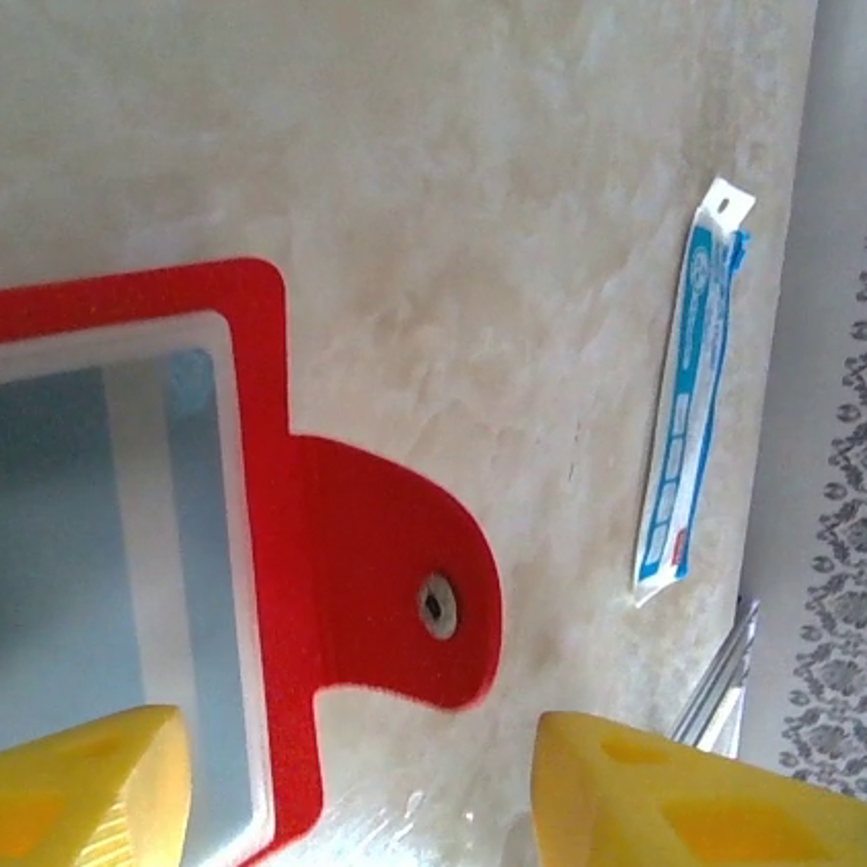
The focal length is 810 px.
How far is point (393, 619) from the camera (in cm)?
12.8
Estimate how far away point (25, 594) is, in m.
0.101
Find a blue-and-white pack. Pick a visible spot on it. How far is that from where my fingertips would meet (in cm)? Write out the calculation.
Where the fingertips would meet: pixel (361, 749), depth: about 9.4 cm
Blue-and-white pack: pixel (718, 243), depth: about 36.9 cm
Ahead = object depth - fingertip depth = 36.9 - 9.4 = 27.5 cm
Right of the fingertips: about 16.6 cm
Down from the fingertips: about -13.1 cm
Distance = sqrt(ahead^2 + right^2 + down^2) = sqrt(27.5^2 + 16.6^2 + (-13.1)^2) = 34.7 cm
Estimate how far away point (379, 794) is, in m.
0.214
